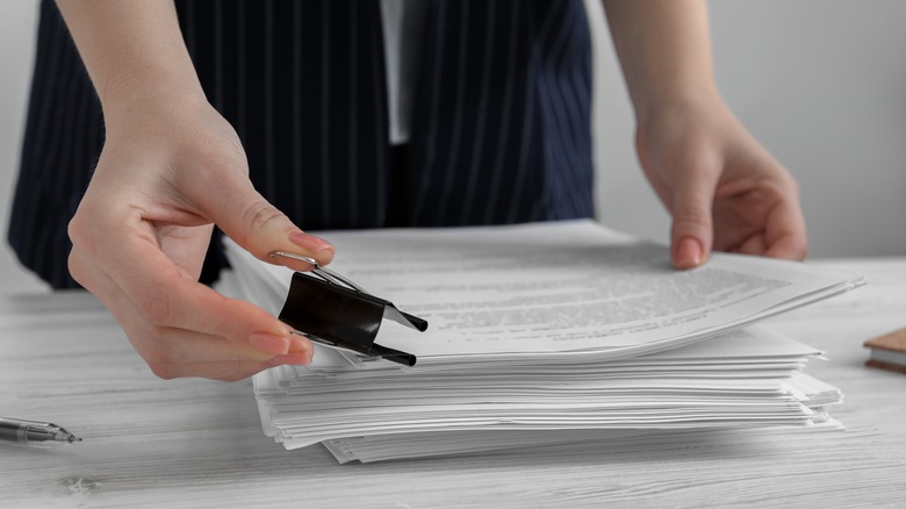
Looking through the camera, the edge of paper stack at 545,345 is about 52.0 centimeters away.
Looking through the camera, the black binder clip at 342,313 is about 49.1 centimeters away.
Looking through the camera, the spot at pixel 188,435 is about 53.2 centimeters away.
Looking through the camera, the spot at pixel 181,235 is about 54.3 centimeters away.
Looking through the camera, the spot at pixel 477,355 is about 50.3 centimeters away.
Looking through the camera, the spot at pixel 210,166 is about 50.9 centimeters away.
